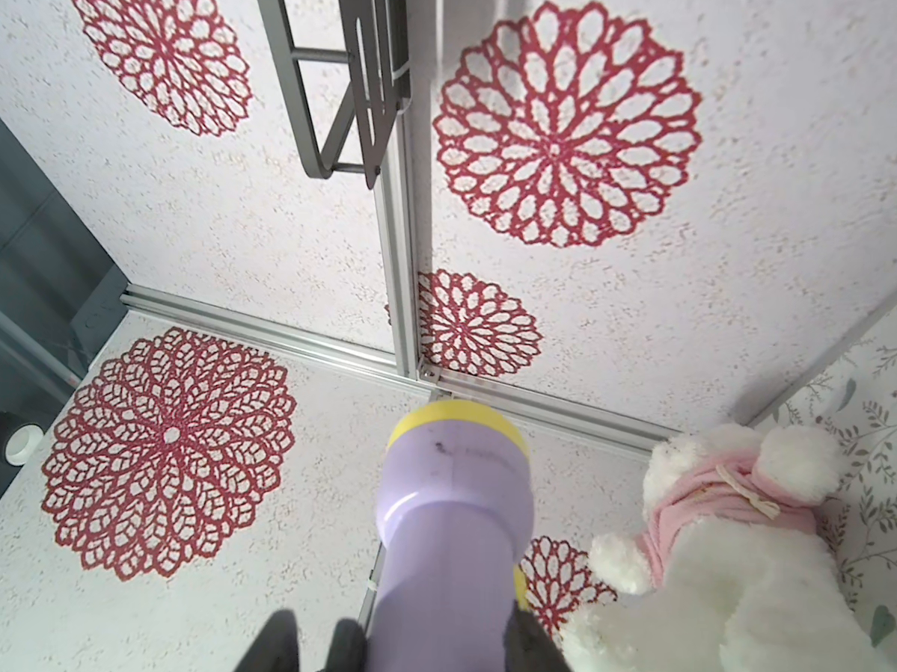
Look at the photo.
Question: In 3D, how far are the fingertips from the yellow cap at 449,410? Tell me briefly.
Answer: From the end effector fingertips to the yellow cap at 449,410 it is 2.5 in.

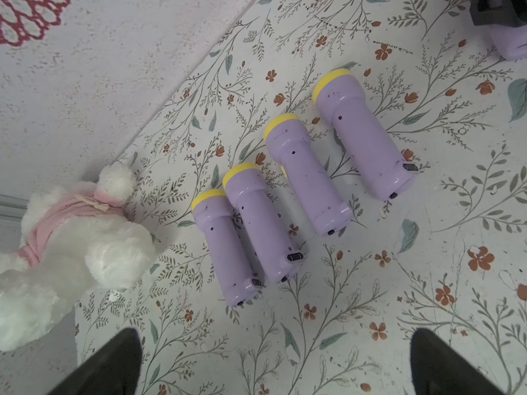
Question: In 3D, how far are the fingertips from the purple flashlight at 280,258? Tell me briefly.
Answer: From the end effector fingertips to the purple flashlight at 280,258 it is 6.7 in.

